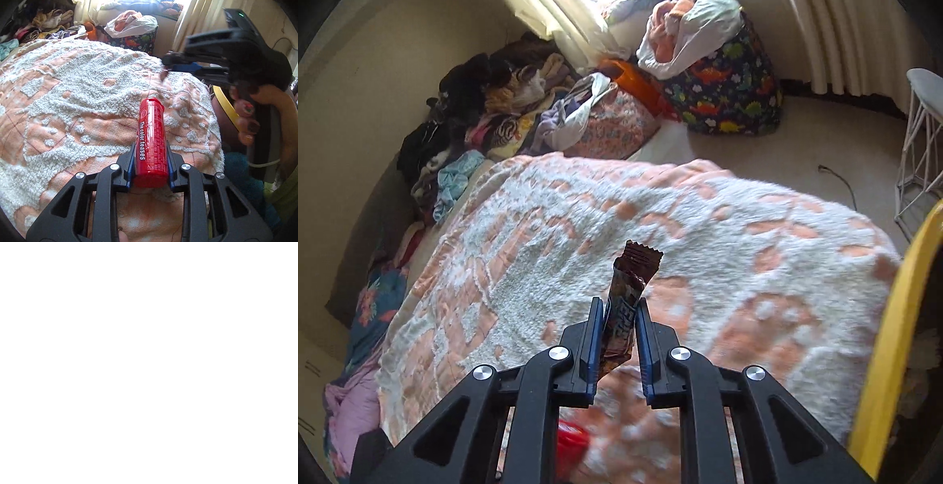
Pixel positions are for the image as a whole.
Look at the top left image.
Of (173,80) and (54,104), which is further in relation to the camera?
(173,80)

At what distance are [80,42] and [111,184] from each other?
37.9 centimetres

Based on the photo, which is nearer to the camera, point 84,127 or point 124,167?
point 124,167

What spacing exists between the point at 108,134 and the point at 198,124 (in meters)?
0.13

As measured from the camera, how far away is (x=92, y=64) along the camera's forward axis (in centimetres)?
18.1

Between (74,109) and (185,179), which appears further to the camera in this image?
(74,109)

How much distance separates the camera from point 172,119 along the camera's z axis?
14.6 cm

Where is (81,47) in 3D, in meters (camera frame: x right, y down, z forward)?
(-0.171, -0.180, 0.212)

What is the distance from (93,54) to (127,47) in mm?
856

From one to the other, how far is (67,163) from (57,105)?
7.5 cm

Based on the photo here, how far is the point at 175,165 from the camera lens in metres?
0.08

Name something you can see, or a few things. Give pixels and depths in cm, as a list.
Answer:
- bed (74, 89): 13.7 cm

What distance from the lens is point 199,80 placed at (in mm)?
282

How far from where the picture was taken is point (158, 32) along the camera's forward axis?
1.05 m

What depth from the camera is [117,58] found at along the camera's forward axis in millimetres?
220

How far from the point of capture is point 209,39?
81mm

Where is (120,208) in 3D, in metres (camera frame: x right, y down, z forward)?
(-0.024, 0.077, 0.073)

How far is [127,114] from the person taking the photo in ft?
0.47
